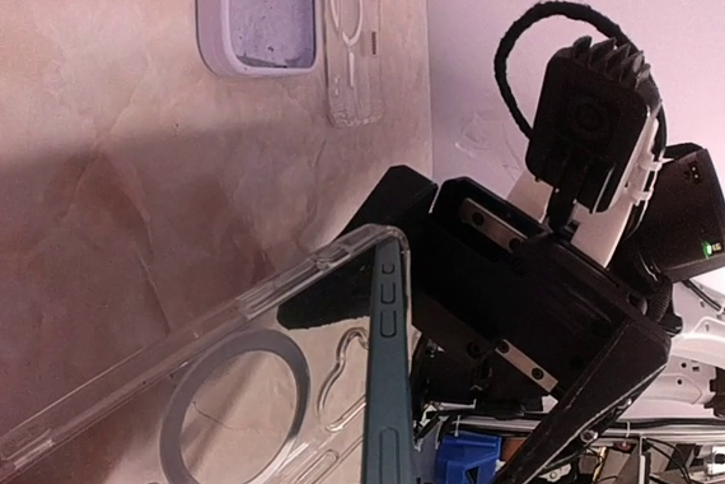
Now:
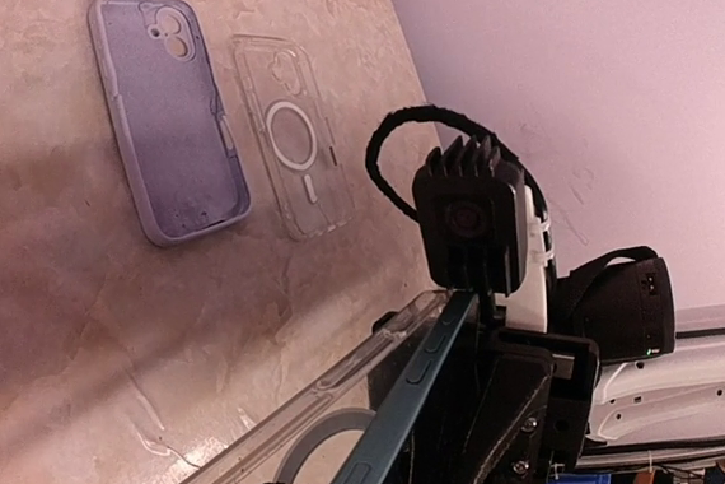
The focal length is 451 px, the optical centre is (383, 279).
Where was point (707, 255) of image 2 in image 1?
hidden
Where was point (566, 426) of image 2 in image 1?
moved
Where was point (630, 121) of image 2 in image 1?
hidden
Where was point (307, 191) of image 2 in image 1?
[348, 71]
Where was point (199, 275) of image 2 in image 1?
[244, 131]
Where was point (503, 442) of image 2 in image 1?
moved
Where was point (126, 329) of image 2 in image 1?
[148, 185]
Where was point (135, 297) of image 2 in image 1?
[169, 136]
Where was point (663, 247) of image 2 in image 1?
hidden
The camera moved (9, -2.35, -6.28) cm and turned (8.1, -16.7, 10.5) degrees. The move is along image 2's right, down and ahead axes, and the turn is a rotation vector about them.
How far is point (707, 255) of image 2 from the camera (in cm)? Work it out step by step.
Match in image 1: hidden, so can't triangulate
Depth by eye: about 52.0 cm
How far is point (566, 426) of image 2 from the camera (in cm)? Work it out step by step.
Match in image 1: it moved, so can't triangulate
Depth by eye: about 16.9 cm
